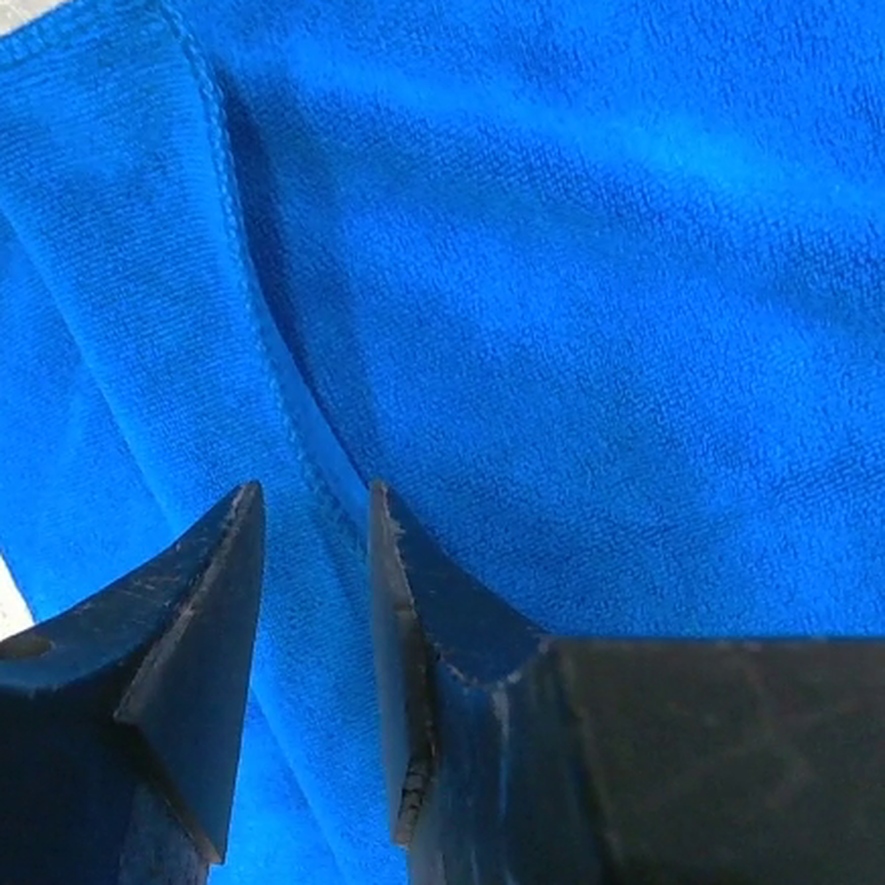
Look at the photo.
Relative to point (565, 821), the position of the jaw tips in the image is higher.
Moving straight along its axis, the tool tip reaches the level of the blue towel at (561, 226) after 41 millimeters.
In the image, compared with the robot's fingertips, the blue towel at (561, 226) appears higher.
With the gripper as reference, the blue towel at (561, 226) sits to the right.
